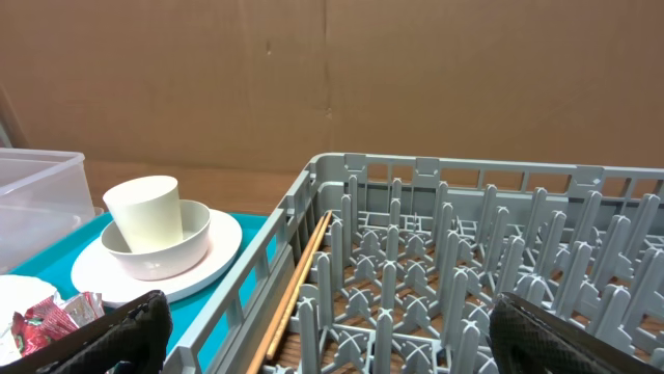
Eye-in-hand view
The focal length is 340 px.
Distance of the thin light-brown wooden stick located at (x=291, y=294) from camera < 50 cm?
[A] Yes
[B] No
[A] Yes
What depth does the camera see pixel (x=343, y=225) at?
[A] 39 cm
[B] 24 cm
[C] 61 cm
[A] 39 cm
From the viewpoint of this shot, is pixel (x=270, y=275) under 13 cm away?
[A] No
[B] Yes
[A] No
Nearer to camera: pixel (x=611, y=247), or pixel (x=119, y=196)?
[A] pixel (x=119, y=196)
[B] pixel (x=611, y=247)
[B] pixel (x=611, y=247)
